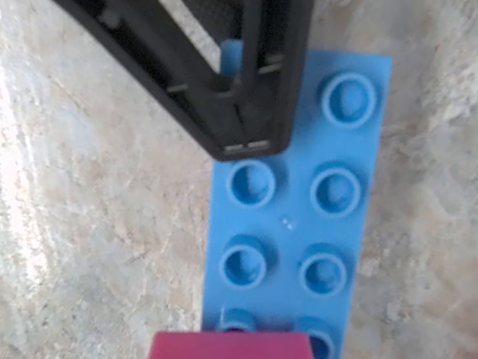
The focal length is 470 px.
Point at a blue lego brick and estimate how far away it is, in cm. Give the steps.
Pixel: (289, 203)
Edges: (212, 187), (365, 215)
Size in pixels = sqrt((365 - 212)^2 + (215 - 187)^2) = 156 px
Actual size: about 3.1 cm
Depth = focal length * actual size / size in pixels = 470 * 3.1 / 156 = 9.3 cm
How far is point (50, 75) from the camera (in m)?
0.126
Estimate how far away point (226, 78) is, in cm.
8.3
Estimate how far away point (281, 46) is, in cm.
7.3
